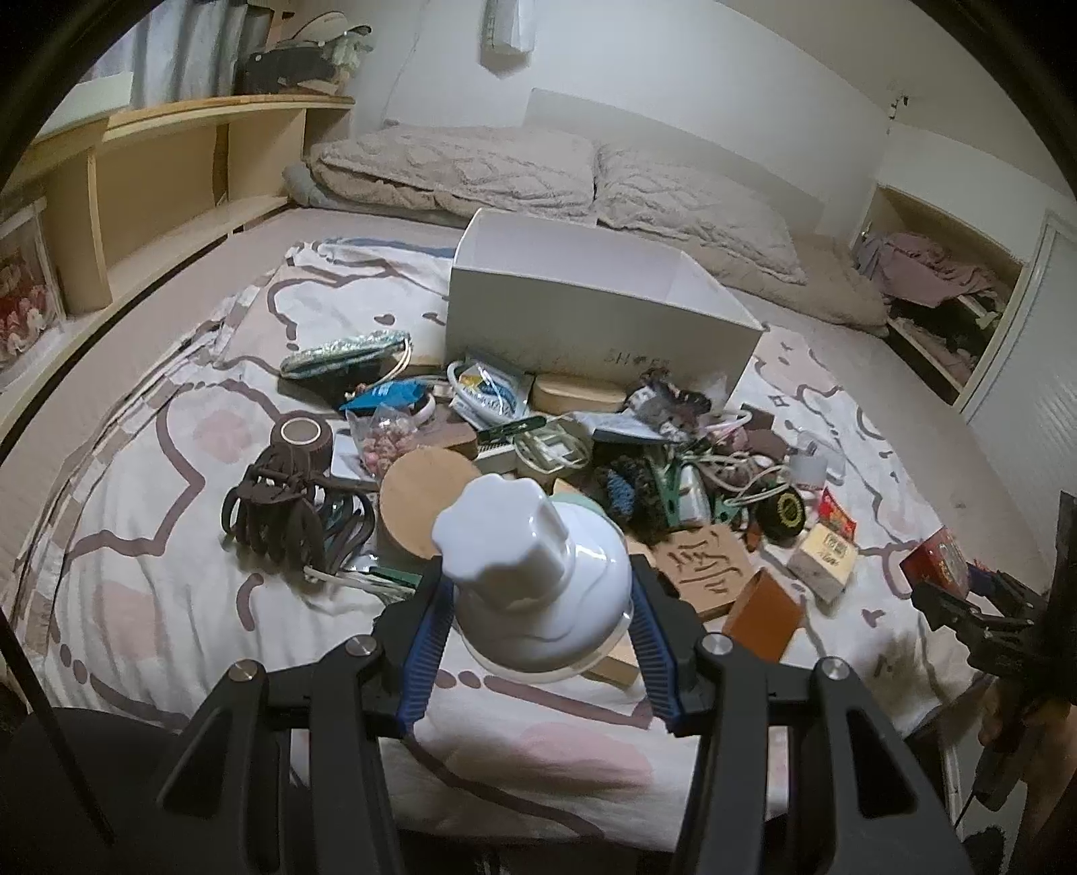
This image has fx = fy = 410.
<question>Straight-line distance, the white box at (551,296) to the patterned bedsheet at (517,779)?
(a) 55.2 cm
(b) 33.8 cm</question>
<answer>b</answer>
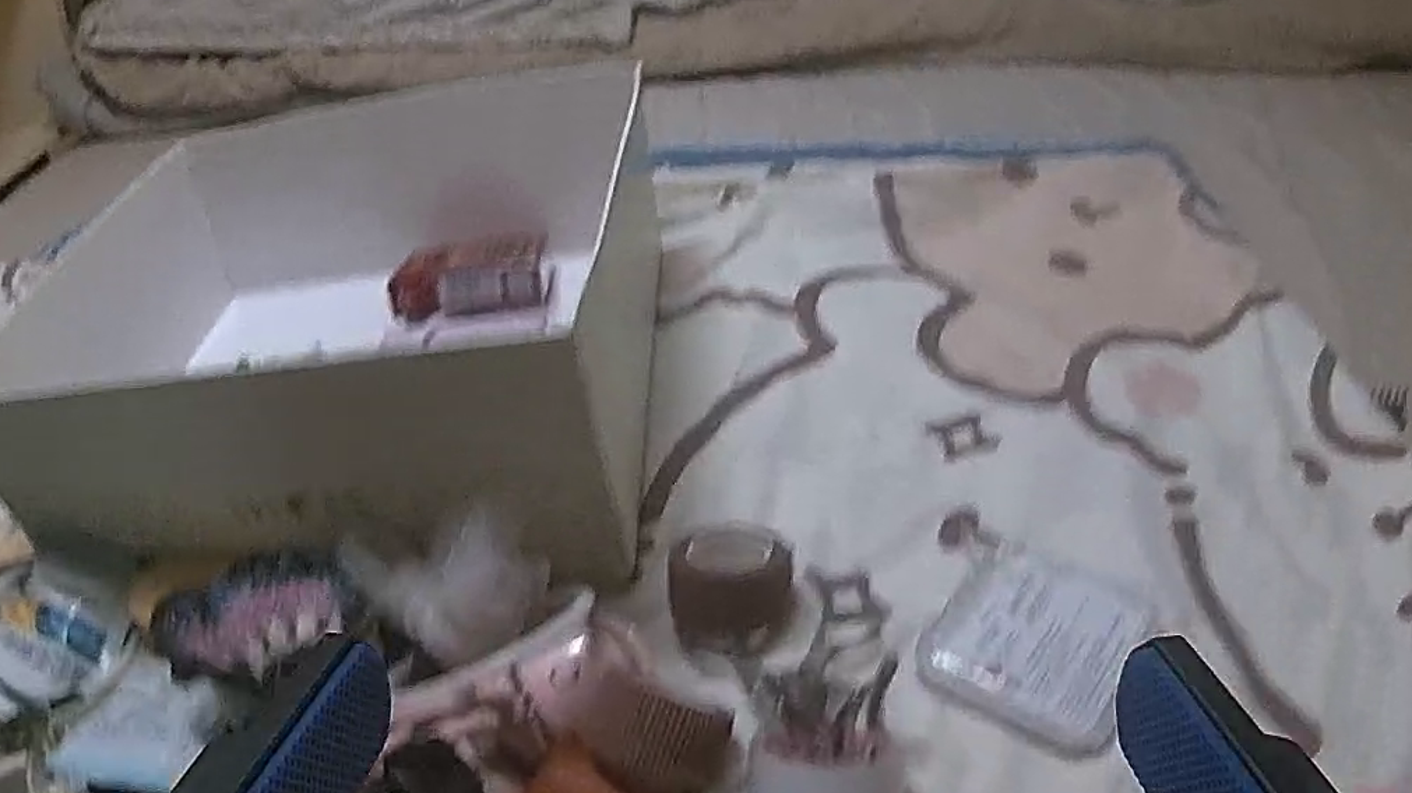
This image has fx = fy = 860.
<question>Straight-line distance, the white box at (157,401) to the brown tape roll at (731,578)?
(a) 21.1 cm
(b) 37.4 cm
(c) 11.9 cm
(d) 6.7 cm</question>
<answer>a</answer>
